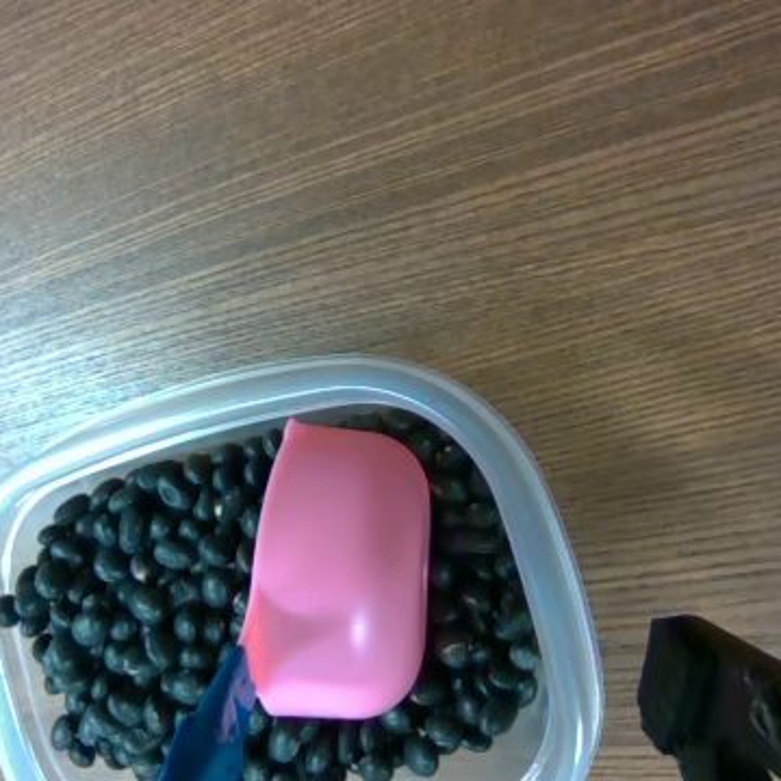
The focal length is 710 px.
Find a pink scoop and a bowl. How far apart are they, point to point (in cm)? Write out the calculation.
Pink scoop: at (337, 599), depth ≈ 15.6 cm
Bowl: at (226, 408), depth ≈ 17.2 cm
Difference in the image plane ≈ 5.0 cm
Depth difference = 17.2 - 15.6 = 1.6 cm
Straight-line distance = sqrt(difference in the image plane^2 + depth difference^2) = sqrt(5.0^2 + 1.6^2) = 5.2 cm
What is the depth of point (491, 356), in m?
0.217
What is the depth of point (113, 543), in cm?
19.9
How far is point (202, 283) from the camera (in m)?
0.250
